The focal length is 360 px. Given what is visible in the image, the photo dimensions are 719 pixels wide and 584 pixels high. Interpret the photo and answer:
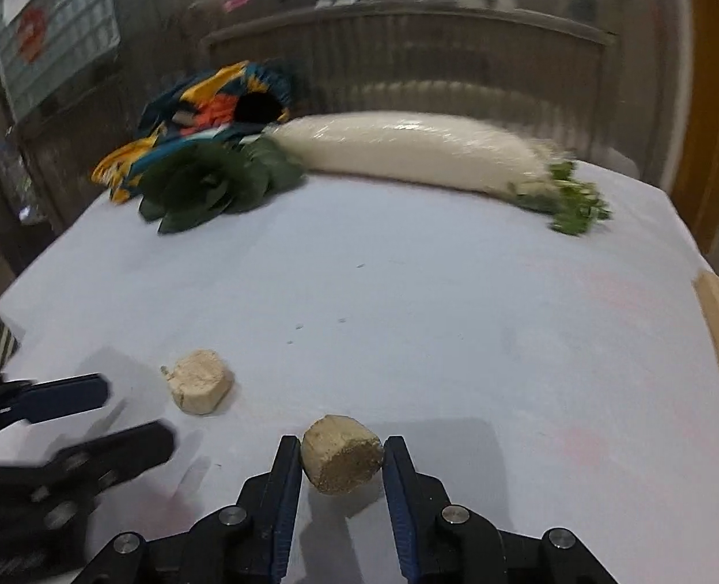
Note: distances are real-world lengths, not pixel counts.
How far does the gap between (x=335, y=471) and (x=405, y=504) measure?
3.1 cm

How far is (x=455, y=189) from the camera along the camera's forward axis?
0.317 metres

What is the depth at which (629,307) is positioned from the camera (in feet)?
0.628

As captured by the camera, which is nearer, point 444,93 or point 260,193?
point 260,193

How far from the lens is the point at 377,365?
17.1 centimetres

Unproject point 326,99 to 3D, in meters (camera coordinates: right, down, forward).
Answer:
(-0.047, -0.313, 0.512)

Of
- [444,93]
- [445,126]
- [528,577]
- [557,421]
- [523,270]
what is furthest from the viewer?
[444,93]

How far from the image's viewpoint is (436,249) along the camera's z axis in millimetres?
243

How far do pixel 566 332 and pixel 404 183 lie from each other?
210 mm

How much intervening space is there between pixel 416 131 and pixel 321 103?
0.972 ft

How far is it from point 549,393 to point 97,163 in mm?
1029

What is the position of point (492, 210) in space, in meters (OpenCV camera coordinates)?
(0.113, -0.073, 0.284)

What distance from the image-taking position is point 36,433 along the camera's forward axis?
14.4 cm

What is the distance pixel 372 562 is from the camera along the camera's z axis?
0.328 ft

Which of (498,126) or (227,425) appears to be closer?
(227,425)

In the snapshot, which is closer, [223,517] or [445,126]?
[223,517]

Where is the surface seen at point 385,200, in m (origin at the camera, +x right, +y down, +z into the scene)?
(0.023, -0.081, 0.305)

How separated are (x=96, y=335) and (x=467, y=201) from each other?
0.320 metres

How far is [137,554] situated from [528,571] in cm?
8.8

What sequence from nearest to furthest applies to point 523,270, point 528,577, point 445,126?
1. point 528,577
2. point 523,270
3. point 445,126

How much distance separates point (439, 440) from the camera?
5.42 inches

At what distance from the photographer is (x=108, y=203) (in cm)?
45.7

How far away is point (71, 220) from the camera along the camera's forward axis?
900 millimetres
